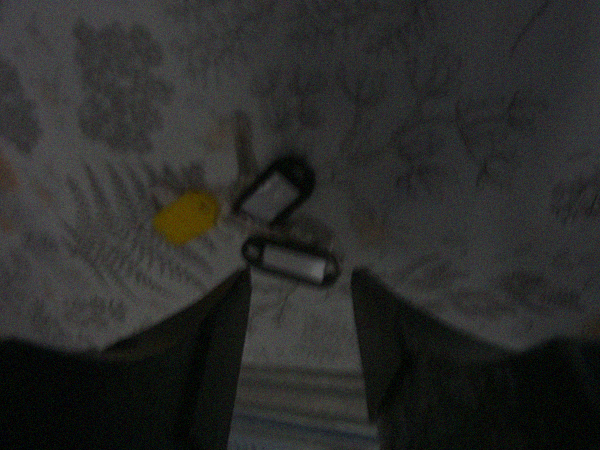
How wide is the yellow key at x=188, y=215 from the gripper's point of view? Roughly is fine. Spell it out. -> Twenty-three millimetres
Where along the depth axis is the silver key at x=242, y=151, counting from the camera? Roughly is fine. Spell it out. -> One hundred fifty-eight millimetres
